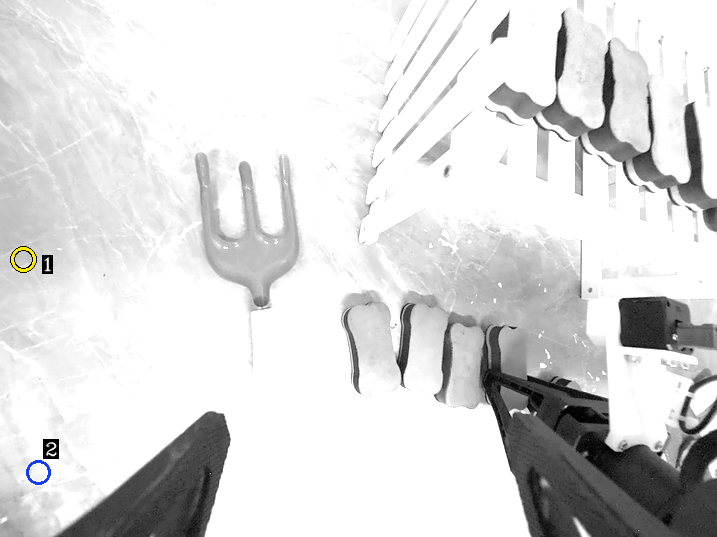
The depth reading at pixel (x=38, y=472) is 194 millimeters.
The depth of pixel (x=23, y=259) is 203 millimeters.
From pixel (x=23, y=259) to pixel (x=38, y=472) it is 128 millimeters.
